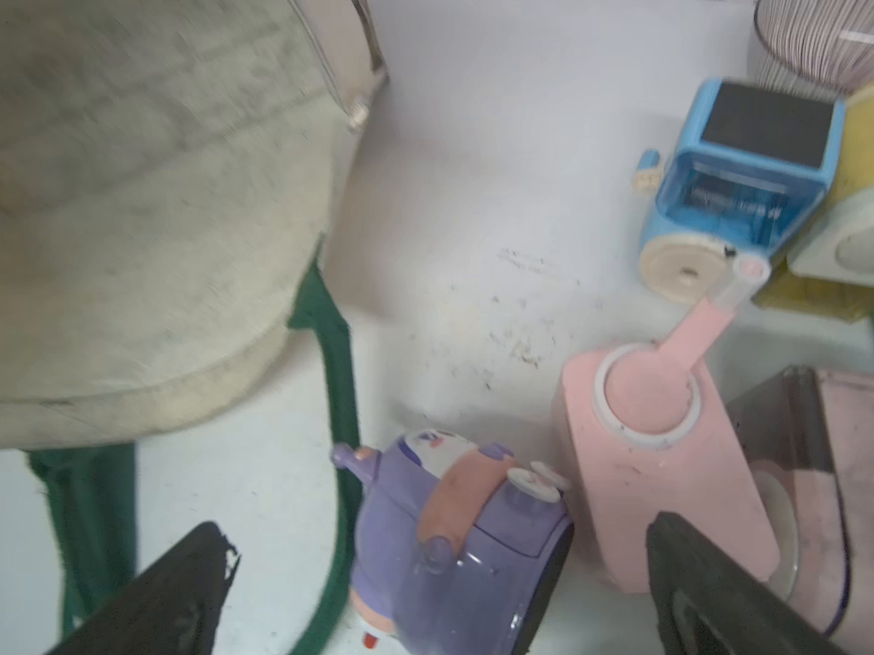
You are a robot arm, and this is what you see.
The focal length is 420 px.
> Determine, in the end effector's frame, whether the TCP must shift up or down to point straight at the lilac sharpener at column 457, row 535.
down
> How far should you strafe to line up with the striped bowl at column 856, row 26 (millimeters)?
282mm to the right
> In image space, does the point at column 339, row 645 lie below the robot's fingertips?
yes
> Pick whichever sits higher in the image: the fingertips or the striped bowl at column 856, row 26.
the striped bowl at column 856, row 26
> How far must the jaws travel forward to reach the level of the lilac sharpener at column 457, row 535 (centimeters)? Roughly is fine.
2cm
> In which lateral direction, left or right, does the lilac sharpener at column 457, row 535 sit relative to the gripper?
right
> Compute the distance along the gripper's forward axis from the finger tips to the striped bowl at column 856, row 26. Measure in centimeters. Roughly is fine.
24cm
